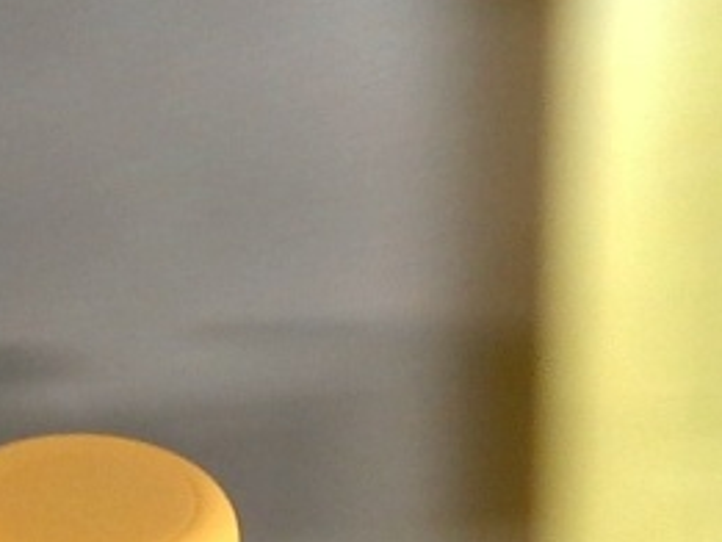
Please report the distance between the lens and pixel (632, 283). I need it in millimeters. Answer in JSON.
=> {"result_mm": 200}
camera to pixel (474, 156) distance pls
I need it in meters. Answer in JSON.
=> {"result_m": 0.186}
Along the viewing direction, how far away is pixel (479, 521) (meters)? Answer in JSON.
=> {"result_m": 0.211}
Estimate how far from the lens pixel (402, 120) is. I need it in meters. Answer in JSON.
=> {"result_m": 0.182}
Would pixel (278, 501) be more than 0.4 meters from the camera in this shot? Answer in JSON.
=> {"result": false}
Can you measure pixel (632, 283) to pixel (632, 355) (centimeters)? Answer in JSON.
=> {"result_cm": 1.4}
